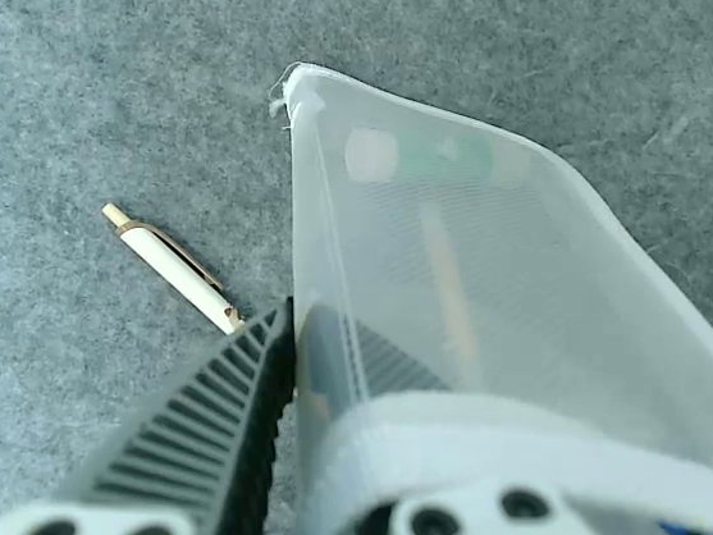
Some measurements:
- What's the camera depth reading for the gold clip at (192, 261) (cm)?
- It's roughly 25 cm from the lens.
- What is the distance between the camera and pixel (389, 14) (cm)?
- Its depth is about 25 cm.
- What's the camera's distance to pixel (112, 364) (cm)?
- 25 cm from the camera.
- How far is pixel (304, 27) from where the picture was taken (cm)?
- I'd estimate 25 cm.
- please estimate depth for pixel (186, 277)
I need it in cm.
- It's roughly 24 cm from the lens.
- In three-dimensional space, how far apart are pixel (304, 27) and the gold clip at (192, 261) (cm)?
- Somewhere around 11 cm.
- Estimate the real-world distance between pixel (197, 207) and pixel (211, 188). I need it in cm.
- They're about 1 cm apart.
